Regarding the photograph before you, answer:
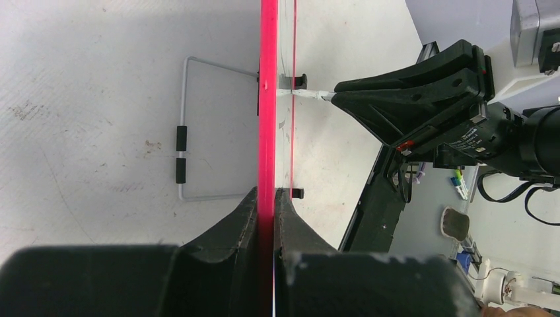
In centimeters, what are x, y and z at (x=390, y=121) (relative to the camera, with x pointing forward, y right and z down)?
(28.2, 11.1, -4.1)

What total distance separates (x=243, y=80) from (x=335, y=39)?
20.4 cm

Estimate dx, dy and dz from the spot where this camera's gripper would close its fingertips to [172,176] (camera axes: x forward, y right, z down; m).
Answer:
(0.147, -0.105, -0.003)

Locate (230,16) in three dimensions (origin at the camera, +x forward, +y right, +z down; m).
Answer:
(0.332, -0.056, -0.171)

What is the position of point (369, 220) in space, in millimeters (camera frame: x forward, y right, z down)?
(553, 177, 114)

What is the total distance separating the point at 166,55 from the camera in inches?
11.28

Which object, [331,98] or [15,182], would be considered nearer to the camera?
[15,182]

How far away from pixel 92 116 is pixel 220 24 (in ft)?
0.562

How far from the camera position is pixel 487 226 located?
7.053 ft

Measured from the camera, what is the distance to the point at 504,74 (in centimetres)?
21.9

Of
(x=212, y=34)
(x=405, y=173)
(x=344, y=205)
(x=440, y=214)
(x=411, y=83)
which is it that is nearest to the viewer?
(x=411, y=83)

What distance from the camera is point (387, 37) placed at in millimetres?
575

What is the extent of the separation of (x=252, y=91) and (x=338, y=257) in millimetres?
343

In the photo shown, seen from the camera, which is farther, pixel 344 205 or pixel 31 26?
pixel 344 205

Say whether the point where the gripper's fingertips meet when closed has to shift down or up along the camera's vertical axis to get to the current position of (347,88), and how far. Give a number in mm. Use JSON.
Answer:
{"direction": "up", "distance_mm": 92}

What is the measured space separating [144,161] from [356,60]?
39.6cm

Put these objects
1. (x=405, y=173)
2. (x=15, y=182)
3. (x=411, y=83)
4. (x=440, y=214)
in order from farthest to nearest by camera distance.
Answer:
1. (x=440, y=214)
2. (x=405, y=173)
3. (x=411, y=83)
4. (x=15, y=182)

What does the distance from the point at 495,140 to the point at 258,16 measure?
0.296 metres

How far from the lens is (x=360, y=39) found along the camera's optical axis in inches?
20.12

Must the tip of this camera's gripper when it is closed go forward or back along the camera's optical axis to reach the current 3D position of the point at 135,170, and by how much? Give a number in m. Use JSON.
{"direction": "forward", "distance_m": 0.123}

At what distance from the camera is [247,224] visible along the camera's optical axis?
95mm

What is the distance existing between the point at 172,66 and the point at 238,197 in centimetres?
16.4

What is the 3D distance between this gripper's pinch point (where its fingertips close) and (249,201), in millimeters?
29

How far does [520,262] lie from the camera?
6.251ft

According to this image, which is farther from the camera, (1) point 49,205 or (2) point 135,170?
(2) point 135,170

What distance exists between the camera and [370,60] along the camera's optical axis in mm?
536

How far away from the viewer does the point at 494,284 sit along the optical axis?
965 millimetres
